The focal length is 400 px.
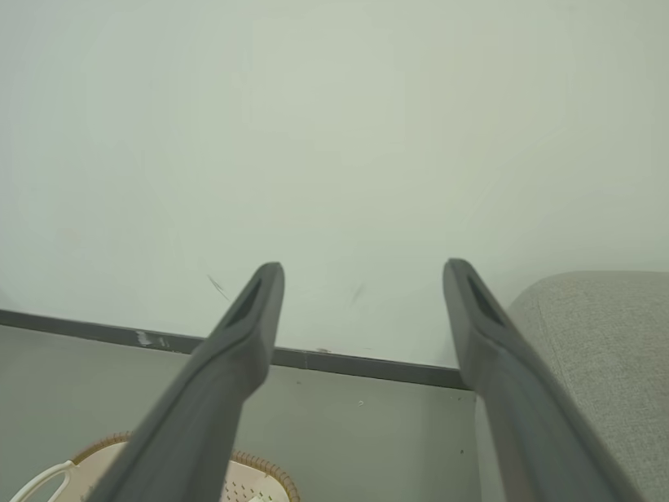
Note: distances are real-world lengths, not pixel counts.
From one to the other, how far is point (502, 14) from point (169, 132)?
46.9 cm

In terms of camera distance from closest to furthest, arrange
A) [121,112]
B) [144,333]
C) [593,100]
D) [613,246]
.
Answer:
[593,100]
[613,246]
[121,112]
[144,333]

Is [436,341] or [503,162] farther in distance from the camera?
[436,341]

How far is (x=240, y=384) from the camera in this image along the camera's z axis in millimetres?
80

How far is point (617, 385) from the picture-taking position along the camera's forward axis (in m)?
0.290

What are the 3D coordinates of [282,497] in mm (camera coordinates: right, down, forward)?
(-56, 269, 432)

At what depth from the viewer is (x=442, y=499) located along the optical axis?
56.1cm

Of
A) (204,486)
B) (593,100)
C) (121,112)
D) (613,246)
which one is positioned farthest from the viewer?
(121,112)

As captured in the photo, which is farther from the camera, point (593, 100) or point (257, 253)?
point (257, 253)

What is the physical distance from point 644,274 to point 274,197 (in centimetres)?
48.0

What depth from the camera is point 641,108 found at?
442 mm

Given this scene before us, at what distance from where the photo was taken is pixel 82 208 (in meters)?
0.720

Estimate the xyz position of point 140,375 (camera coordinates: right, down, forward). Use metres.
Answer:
(-0.383, 0.246, 0.795)

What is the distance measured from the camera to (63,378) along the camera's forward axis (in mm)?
792

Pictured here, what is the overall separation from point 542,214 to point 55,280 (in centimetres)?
91.8

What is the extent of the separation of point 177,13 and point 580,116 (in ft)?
1.684

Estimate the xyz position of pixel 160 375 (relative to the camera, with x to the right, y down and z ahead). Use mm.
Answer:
(-341, 245, 792)

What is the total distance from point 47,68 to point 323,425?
0.708 meters

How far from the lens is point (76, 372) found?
0.806 meters

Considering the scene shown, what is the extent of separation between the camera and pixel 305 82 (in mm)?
523

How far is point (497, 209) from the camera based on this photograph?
0.542 meters

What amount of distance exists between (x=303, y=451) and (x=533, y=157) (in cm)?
54.5
